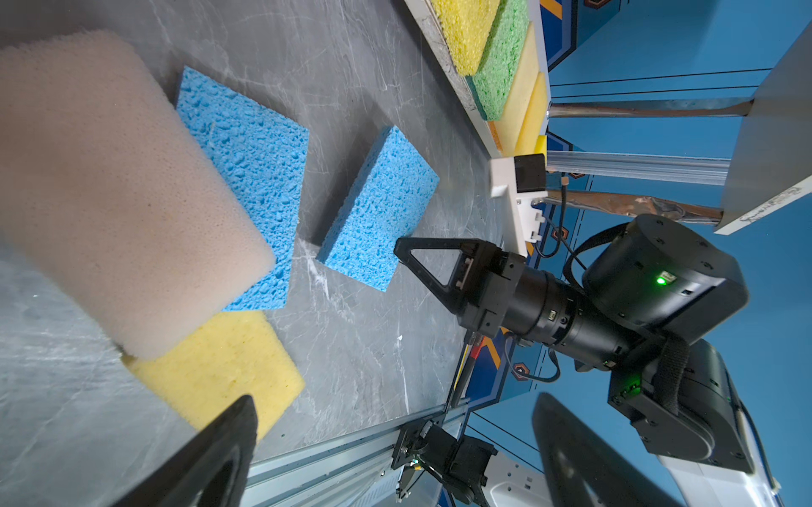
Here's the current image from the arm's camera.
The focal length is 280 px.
<question>In a y-up frame laid over the photo, is the y component of the offset vector from the pale tan sponge at (122,212) toward the pale yellow sponge at (469,27) positive or negative?</question>
<answer>Positive.</answer>
<question>To set a cup at the far left of the pair in the image, next to which object should it go, the blue sponge at (255,143) or the pale tan sponge at (122,212)?</question>
<answer>The pale tan sponge.</answer>
<question>When the pale yellow sponge at (469,27) is spotted after the blue sponge at (255,143) during a straight side-to-side glance across the photo, toward which side, right or left, is the glance moving?</question>
<answer>Right.</answer>
<question>Cutting a taut straight cable from the camera to each object, which object, the pale yellow sponge at (469,27) or the pale tan sponge at (122,212), gets the longer cable?</question>
<answer>The pale yellow sponge.</answer>
<question>After the wrist spins the camera half a turn around its viewing axis, where would the pale yellow sponge at (469,27) be relative to the pale tan sponge at (122,212): left or right?</question>
<answer>Left.</answer>
<question>Advising a photographer using on-camera flash on two matching objects: which risks being underexposed, the blue sponge at (255,143) or the pale tan sponge at (122,212)?</question>
<answer>The blue sponge.</answer>
